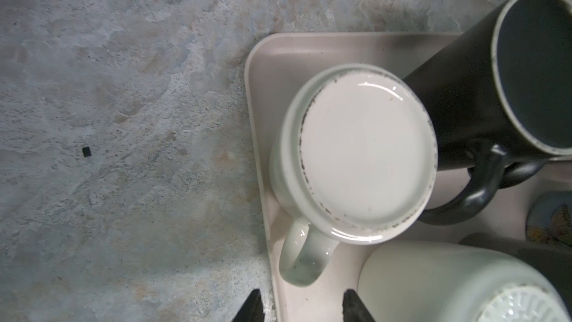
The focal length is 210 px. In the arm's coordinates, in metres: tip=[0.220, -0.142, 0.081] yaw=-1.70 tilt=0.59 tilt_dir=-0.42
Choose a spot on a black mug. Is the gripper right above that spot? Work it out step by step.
Black mug: at (513, 91)
Spot straight below the gripper: (293, 285)
Error right in the image ≈ 0.096 m
Error up in the image ≈ 0.088 m
Image right, in the arm's axes = (cos(yaw), sin(yaw)) = (cos(-1.70), sin(-1.70)) = (-0.129, -0.992)
Image up, in the arm's axes = (-sin(yaw), cos(yaw)) = (0.992, -0.129)
Move = error right · image right + error up · image up = 0.096 · (-0.129, -0.992) + 0.088 · (0.992, -0.129) = (0.075, -0.107) m
New position = tip + move = (0.220, -0.142) + (0.075, -0.107) = (0.295, -0.249) m
Length of the move = √(0.075² + (-0.107)²) = 0.131 m
Lined up (within 0.02 m)? 0.131 ≥ 0.02, so no
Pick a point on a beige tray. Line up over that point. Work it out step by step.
Beige tray: at (287, 57)
Spot straight below the gripper: (293, 285)
Error right in the image ≈ 0.004 m
Error up in the image ≈ 0.149 m
Image right, in the arm's axes = (cos(yaw), sin(yaw)) = (cos(-1.70), sin(-1.70)) = (-0.129, -0.992)
Image up, in the arm's axes = (-sin(yaw), cos(yaw)) = (0.992, -0.129)
Move = error right · image right + error up · image up = 0.004 · (-0.129, -0.992) + 0.149 · (0.992, -0.129) = (0.147, -0.023) m
New position = tip + move = (0.220, -0.142) + (0.147, -0.023) = (0.367, -0.165) m
Length of the move = √(0.147² + (-0.023)²) = 0.149 m
Lined up to begin with (within 0.02 m)? 0.149 ≥ 0.02, so no
